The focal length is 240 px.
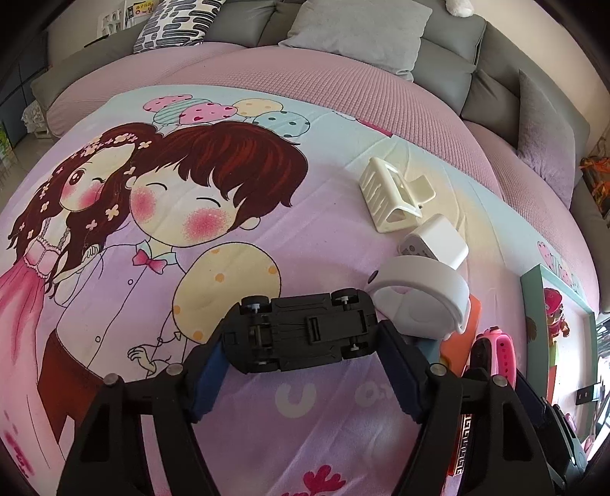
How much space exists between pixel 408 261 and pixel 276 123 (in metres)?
0.191

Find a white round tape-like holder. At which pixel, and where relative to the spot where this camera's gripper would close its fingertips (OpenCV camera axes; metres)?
[423,301], offset (0.065, -0.014, -0.017)

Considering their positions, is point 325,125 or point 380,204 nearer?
point 380,204

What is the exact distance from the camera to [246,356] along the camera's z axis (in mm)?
95

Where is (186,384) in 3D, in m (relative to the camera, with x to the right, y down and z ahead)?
(-0.042, 0.043, 0.068)

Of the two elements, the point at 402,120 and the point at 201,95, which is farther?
the point at 402,120

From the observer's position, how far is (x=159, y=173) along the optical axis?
15.1cm

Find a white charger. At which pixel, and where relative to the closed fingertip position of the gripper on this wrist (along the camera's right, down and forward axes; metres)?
[435,244], offset (0.088, -0.047, 0.009)

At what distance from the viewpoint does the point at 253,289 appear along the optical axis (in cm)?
13.1

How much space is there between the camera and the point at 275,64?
350mm

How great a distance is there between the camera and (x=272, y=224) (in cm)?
15.0

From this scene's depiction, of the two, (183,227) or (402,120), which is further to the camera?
(402,120)

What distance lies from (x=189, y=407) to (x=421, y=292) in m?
0.118

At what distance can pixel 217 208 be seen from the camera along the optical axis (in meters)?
0.147

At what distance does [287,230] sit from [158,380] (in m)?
0.114

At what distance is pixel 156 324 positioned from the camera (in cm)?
11.0

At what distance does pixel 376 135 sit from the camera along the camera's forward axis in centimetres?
23.8

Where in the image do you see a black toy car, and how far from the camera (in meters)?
(305, 333), 0.102 meters

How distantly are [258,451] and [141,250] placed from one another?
13.8cm

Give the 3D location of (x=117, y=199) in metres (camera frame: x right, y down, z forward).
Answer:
(-0.146, -0.050, 0.136)
